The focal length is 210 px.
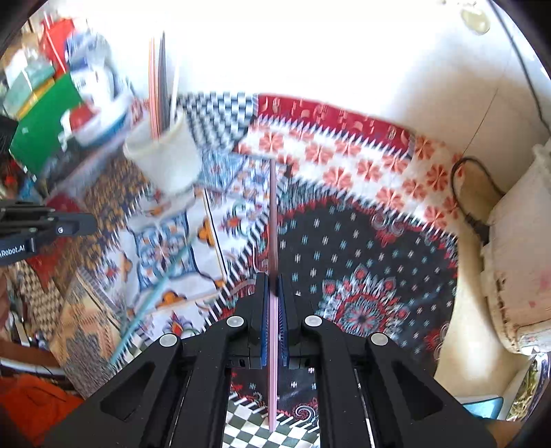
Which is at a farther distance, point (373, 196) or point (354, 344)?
point (373, 196)

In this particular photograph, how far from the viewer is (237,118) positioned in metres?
0.33

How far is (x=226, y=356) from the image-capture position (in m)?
0.06

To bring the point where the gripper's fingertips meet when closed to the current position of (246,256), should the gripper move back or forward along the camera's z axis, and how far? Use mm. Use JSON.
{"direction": "forward", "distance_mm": 99}

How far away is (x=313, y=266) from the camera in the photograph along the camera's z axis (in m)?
0.21

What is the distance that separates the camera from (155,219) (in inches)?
10.45

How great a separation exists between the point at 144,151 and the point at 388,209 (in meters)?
0.29

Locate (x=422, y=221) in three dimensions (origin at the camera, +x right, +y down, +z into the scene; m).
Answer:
(0.193, -0.008, 0.218)

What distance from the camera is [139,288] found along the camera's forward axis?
0.22m

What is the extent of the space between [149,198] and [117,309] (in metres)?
0.17

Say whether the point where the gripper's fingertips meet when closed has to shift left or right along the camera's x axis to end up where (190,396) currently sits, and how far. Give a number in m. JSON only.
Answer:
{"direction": "left", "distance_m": 0.022}

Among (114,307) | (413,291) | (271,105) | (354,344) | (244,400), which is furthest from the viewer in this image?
(271,105)

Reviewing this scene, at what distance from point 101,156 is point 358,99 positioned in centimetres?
48.4

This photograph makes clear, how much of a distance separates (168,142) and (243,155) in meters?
0.12

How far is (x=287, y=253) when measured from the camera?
225 mm

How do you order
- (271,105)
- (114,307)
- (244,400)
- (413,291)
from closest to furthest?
(244,400), (413,291), (114,307), (271,105)

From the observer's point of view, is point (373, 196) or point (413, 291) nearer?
point (413, 291)

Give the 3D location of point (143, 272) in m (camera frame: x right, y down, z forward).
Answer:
(-0.161, 0.057, 0.233)

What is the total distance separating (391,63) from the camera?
17.0cm

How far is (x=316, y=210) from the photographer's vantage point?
0.797 ft

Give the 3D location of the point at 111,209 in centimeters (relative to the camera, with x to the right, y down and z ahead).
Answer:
(-26.9, -3.1, 28.9)

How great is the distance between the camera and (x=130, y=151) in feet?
0.67

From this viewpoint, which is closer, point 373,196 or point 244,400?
point 244,400

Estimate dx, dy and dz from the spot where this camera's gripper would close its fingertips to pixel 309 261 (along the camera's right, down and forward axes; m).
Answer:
(0.040, -0.001, 0.088)

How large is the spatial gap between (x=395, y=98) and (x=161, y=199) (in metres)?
0.36

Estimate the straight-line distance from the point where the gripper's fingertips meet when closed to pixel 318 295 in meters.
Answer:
0.09

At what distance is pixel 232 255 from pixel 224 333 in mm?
162
